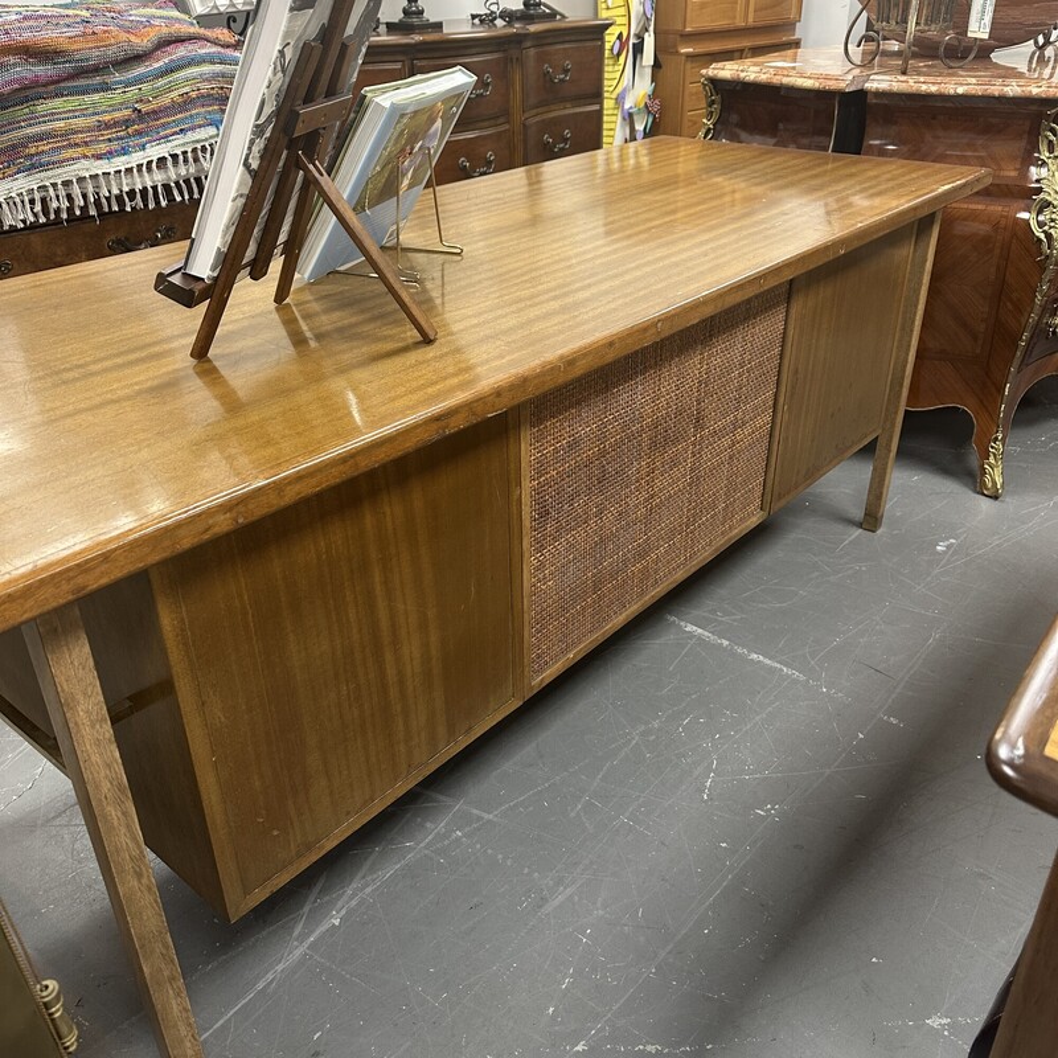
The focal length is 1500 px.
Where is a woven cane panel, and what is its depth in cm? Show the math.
Position in the image: (647, 471)
Endpoints: (530, 672), (784, 286)
Apparent size = √((784 − 530)² + (672 − 286)²) = 462 px
Real size ≈ 71.6 cm
Distance from the camera = focal length × real size / apparent size = 1500 × 71.6 / 462 = 232.5 cm
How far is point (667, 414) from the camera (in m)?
2.325
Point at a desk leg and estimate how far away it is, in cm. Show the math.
Position in the image: (902, 366)
Endpoints: (870, 530), (934, 213)
Apparent size = √((934 − 870)² + (530 − 213)²) = 323 px
Real size ≈ 61.5 cm
Distance from the camera = focal length × real size / apparent size = 1500 × 61.5 / 323 = 285.6 cm
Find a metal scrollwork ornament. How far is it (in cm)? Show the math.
Position in the image: (993, 468)
Endpoints: (991, 497), (997, 430)
Apparent size = √((997 − 991)² + (497 − 430)²) = 67 px
Real size ≈ 14.1 cm
Distance from the camera = focal length × real size / apparent size = 1500 × 14.1 / 67 = 315.7 cm
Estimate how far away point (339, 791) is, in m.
2.033
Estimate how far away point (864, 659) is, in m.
2.641
